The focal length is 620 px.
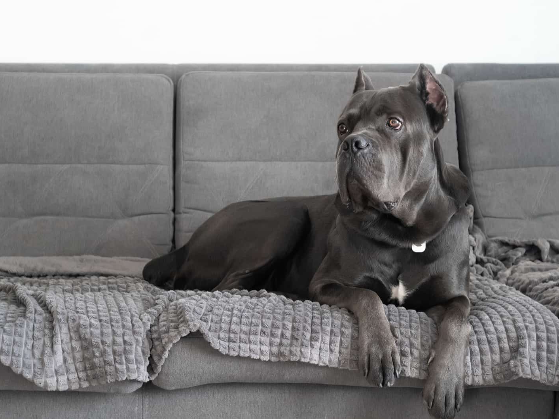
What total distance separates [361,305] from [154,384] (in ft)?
1.99

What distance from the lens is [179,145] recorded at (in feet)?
9.21

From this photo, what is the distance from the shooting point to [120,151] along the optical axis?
9.04ft

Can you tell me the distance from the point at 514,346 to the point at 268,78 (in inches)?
66.6

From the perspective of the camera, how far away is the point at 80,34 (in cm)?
331

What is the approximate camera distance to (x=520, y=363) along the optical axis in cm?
159

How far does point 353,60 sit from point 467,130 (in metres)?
0.84

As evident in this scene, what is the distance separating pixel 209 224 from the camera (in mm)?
2408

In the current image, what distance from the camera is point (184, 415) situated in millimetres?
1744

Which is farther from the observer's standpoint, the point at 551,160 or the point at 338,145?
the point at 551,160

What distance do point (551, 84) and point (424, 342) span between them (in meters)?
1.79

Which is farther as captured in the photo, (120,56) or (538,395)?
(120,56)

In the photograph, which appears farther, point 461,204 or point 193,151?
point 193,151

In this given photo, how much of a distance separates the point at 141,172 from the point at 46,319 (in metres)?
1.14

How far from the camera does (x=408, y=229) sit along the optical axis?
1862mm

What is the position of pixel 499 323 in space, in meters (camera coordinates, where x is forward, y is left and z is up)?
(1.69, -0.60, -0.31)

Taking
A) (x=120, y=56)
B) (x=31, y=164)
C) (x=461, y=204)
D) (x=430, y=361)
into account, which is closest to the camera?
(x=430, y=361)

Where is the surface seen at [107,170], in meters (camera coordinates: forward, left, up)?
(2.74, 0.75, 0.17)

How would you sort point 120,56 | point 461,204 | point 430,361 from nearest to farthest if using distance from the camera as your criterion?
point 430,361 → point 461,204 → point 120,56

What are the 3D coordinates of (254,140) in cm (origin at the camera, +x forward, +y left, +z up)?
(278, 11, 31)

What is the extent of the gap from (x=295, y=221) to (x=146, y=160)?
854mm

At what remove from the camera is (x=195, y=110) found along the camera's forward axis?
2817mm

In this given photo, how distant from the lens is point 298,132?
9.15 ft
